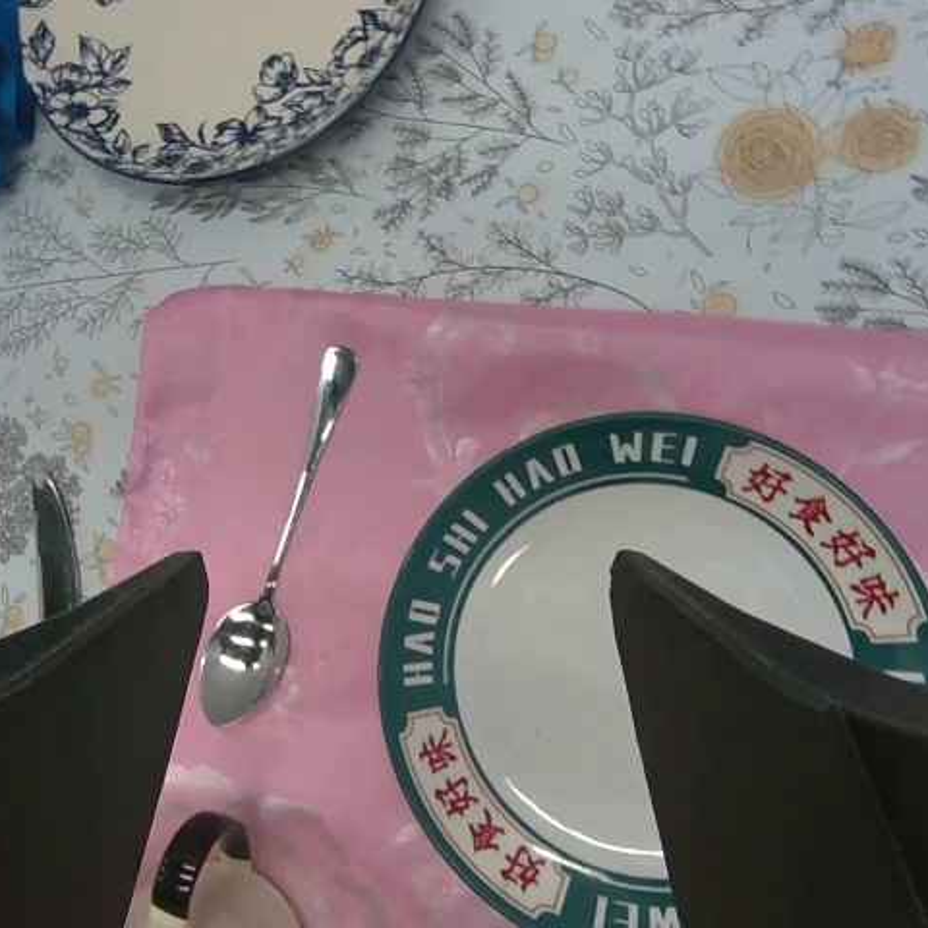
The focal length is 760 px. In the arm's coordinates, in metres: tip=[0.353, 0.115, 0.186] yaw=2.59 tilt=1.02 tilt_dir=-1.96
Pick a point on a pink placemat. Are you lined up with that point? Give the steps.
Pink placemat: at (917, 416)
Going straight down, the gripper lands at: (511, 571)
Offset right in the picture ≈ 0.149 m
Offset up in the picture ≈ 0.056 m
Picture right, in the arm's axes = (cos(yaw), sin(yaw)) = (cos(2.59), sin(2.59)) = (-0.852, 0.524)
Picture up, in the arm's axes = (-sin(yaw), cos(yaw)) = (-0.524, -0.852)
Move = offset right × picture right + offset up × picture up = 0.149 × (-0.852, 0.524) + 0.056 × (-0.524, -0.852) = (-0.156, 0.030) m
Goal = tip + move = (0.353, 0.115) + (-0.156, 0.030) = (0.197, 0.145) m
Length of the move = √((-0.156)² + 0.030²) = 0.159 m
Lined up (within 0.02 m)? 0.159 ≥ 0.02, so no
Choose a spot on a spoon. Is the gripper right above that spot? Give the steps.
Spoon: at (250, 642)
Going straight down, the gripper lands at: (511, 571)
Offset right in the picture ≈ -0.110 m
Offset up in the picture ≈ -0.030 m
Picture right, in the arm's axes = (cos(yaw), sin(yaw)) = (cos(2.59), sin(2.59)) = (-0.852, 0.524)
Picture up, in the arm's axes = (-sin(yaw), cos(yaw)) = (-0.524, -0.852)
Move = offset right × picture right + offset up × picture up = -0.110 × (-0.852, 0.524) + (-0.030) × (-0.524, -0.852) = (0.109, -0.032) m
Goal = tip + move = (0.353, 0.115) + (0.109, -0.032) = (0.462, 0.083) m
Length of the move = √(0.109² + (-0.032)²) = 0.114 m
Lined up (within 0.02 m)? 0.114 ≥ 0.02, so no
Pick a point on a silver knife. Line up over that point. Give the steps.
Silver knife: at (53, 526)
Going straight down, the gripper lands at: (511, 571)
Offset right in the picture ≈ -0.224 m
Offset up in the picture ≈ 0.020 m
Picture right, in the arm's axes = (cos(yaw), sin(yaw)) = (cos(2.59), sin(2.59)) = (-0.852, 0.524)
Picture up, in the arm's axes = (-sin(yaw), cos(yaw)) = (-0.524, -0.852)
Move = offset right × picture right + offset up × picture up = -0.224 × (-0.852, 0.524) + 0.020 × (-0.524, -0.852) = (0.180, -0.134) m
Goal = tip + move = (0.353, 0.115) + (0.180, -0.134) = (0.533, -0.019) m
Length of the move = √(0.180² + (-0.134)²) = 0.224 m
Already lined up (within 0.02 m)? 0.224 ≥ 0.02, so no
